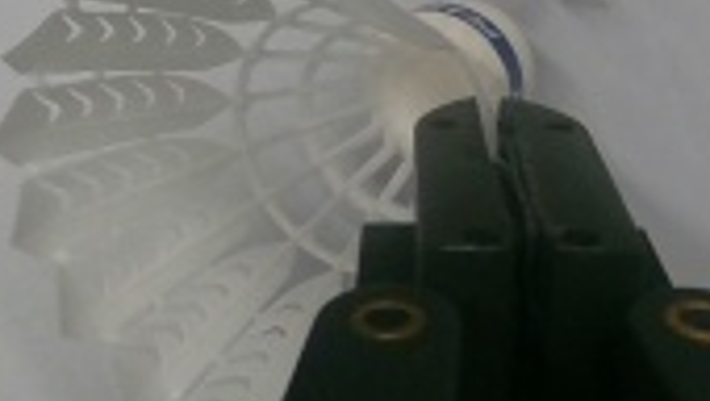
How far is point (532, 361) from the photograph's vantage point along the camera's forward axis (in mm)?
83

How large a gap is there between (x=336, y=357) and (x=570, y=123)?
5.5cm

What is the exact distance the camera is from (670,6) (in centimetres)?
16.0

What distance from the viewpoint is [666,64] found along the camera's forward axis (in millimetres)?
157

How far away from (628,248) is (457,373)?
2.2 cm

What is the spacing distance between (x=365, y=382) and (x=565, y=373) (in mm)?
22

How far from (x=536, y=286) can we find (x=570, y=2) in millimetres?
95

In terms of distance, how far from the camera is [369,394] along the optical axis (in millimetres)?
67

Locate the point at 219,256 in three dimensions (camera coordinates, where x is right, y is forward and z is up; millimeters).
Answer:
(-22, 154, -9)

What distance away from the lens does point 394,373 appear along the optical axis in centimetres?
6.9

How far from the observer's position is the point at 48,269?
0.16 m

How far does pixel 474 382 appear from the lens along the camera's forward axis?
0.08 meters

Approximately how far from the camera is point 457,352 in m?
0.07

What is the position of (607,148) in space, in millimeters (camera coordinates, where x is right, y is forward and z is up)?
(44, 155, 9)

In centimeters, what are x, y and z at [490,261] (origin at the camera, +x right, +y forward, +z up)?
(1.2, 8.2, -0.5)

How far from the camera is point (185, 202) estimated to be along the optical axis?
155mm
